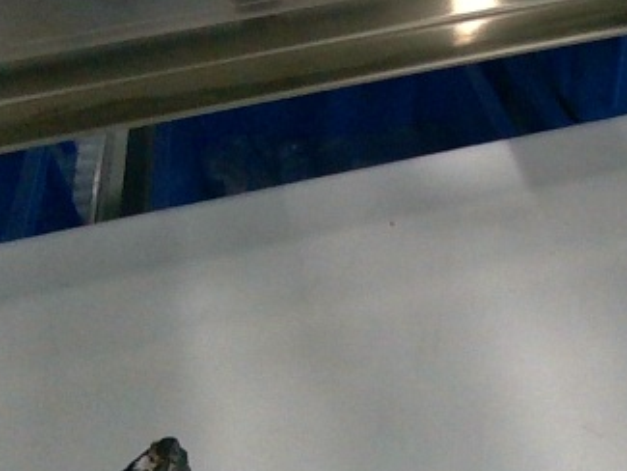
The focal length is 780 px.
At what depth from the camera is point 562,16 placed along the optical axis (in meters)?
0.273

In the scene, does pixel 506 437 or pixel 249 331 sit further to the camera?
pixel 249 331

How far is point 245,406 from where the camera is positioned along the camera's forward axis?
29.3cm

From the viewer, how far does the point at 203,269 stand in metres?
0.338

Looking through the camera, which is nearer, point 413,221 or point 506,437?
point 506,437

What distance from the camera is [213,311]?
324 millimetres

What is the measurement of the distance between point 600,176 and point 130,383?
216 millimetres

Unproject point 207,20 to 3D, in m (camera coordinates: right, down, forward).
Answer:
(-0.033, -0.068, 0.263)

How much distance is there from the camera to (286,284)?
0.326 metres

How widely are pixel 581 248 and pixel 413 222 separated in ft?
0.238

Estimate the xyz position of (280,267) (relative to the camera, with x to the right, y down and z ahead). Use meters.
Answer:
(-0.013, 0.014, 0.333)

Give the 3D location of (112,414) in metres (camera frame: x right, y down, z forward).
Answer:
(-0.073, 0.067, 0.301)

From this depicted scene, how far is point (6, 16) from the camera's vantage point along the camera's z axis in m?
0.255

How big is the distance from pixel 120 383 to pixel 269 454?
0.067 m

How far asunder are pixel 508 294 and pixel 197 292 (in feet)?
0.415

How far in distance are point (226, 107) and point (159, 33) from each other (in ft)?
0.100

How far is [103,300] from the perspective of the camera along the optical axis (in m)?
0.336

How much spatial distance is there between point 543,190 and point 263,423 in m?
0.157

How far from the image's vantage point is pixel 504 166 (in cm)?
35.0

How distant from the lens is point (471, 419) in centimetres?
27.4
